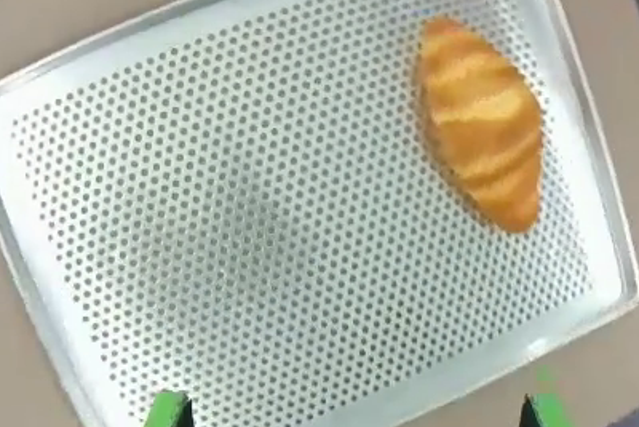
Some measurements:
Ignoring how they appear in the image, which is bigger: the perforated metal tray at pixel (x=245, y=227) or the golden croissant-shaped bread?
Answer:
The perforated metal tray.
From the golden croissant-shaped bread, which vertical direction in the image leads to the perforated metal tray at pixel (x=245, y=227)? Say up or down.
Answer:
Down.
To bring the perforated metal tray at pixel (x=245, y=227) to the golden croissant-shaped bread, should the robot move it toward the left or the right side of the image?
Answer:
Right.
